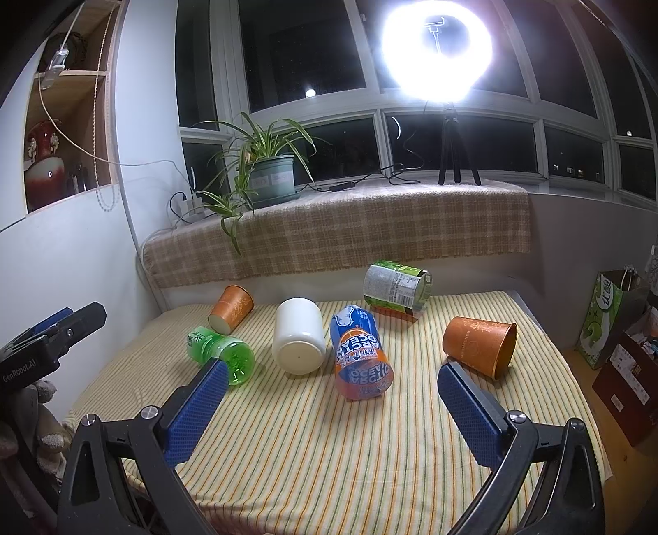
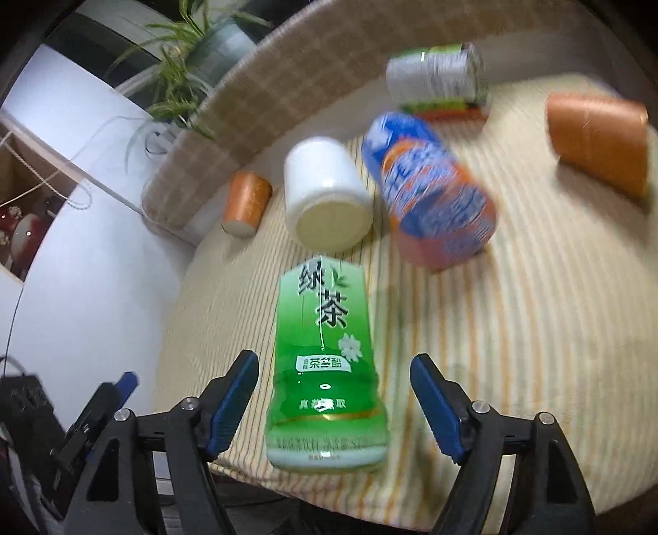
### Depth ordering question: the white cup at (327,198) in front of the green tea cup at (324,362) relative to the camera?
nope

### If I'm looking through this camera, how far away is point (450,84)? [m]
roughly 0.159 meters

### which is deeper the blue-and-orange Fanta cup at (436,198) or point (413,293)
point (413,293)

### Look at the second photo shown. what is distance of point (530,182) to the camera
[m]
roughly 0.134 meters

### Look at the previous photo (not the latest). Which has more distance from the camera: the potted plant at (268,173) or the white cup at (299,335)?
the potted plant

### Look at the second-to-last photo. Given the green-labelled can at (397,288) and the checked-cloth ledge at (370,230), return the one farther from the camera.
the checked-cloth ledge

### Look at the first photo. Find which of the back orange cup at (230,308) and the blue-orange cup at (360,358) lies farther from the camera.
the back orange cup

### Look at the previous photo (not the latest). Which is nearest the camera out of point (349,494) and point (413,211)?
point (349,494)

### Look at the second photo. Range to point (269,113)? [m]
roughly 0.302 meters

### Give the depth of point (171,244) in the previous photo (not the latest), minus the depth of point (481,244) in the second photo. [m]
0.392 meters

